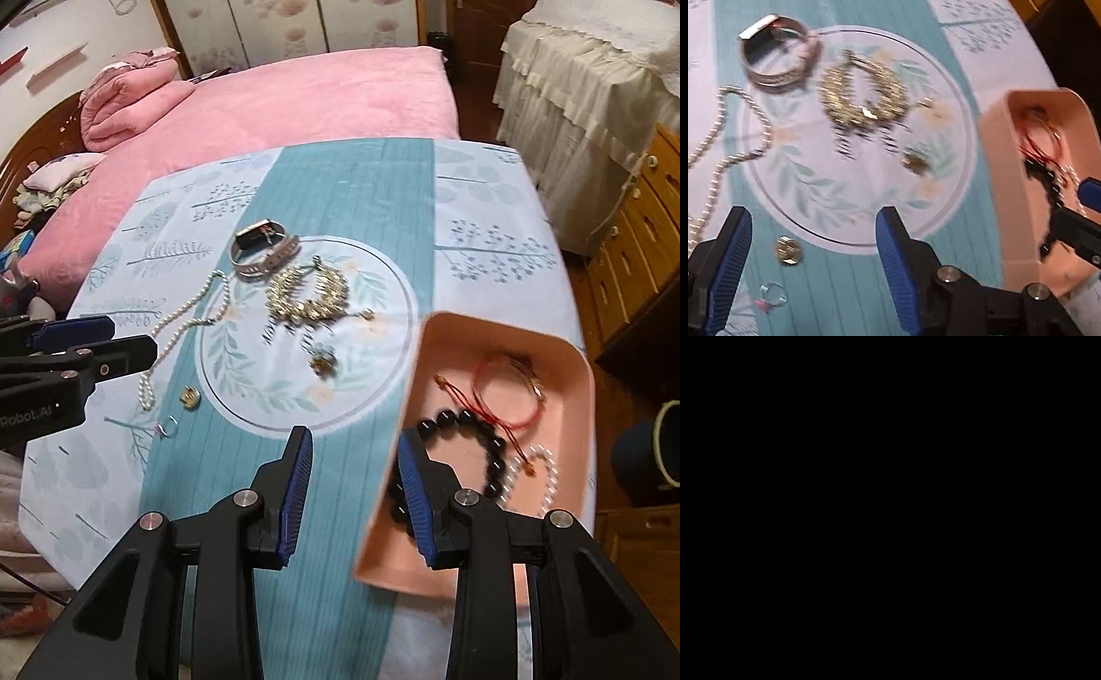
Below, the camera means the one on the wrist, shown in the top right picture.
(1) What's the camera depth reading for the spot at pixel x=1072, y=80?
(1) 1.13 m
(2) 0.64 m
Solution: (1) 1.13 m
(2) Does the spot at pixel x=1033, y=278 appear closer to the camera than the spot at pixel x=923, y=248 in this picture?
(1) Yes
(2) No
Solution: (2) No
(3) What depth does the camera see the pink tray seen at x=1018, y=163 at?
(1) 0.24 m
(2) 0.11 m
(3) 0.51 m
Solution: (1) 0.24 m
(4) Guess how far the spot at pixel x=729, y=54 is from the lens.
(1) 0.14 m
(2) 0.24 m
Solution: (2) 0.24 m
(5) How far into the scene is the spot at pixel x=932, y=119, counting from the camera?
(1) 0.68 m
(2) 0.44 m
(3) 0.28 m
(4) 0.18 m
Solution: (3) 0.28 m
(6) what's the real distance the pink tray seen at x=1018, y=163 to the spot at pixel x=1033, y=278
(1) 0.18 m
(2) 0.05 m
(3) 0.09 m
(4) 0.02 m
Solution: (3) 0.09 m
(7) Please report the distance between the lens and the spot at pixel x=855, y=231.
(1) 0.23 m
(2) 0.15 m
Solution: (1) 0.23 m
